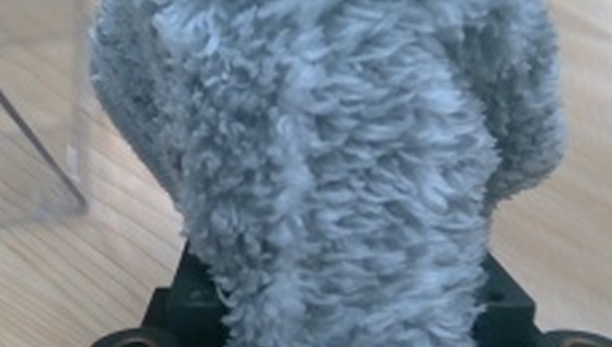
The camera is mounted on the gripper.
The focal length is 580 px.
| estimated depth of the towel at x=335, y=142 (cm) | 6.9 |
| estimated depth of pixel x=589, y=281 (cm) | 21.5 |
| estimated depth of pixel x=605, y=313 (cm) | 20.9 |
